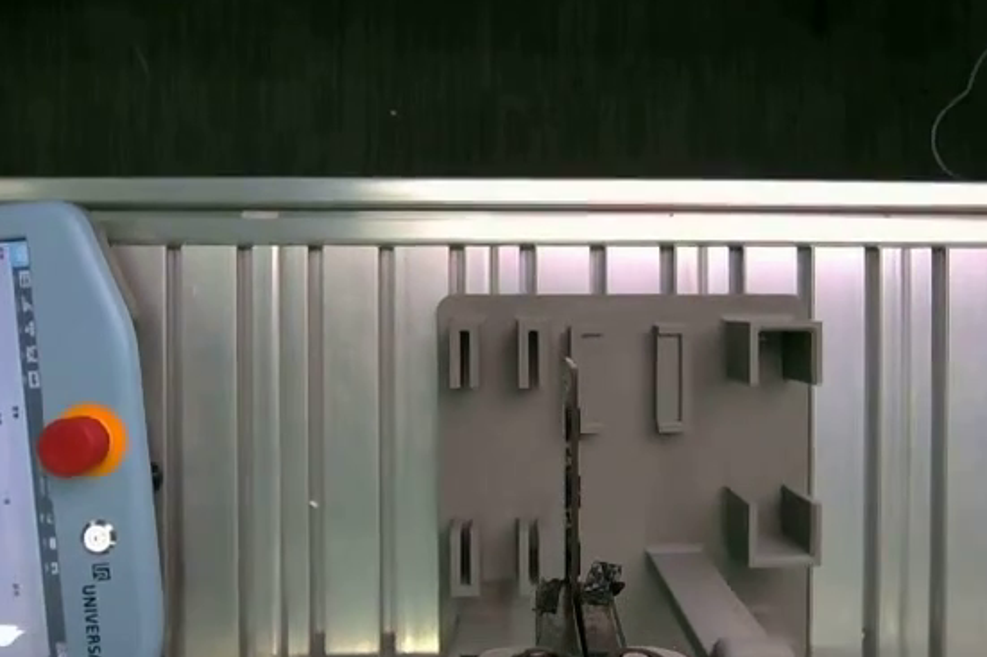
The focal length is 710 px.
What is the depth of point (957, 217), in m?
0.408
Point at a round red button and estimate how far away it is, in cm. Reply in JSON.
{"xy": [74, 443], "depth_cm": 33.5}
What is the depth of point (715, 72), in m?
1.211
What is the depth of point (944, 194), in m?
0.405
